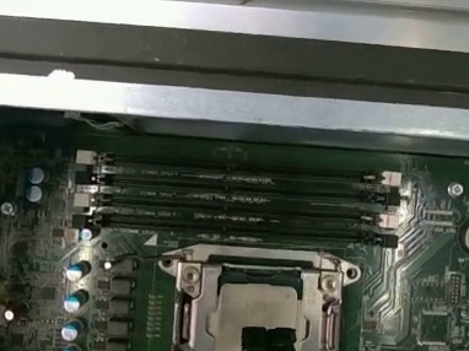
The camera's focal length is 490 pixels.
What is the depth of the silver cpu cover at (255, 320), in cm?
24.2
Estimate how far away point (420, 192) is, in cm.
25.2
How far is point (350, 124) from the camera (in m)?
0.10
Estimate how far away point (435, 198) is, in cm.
25.3
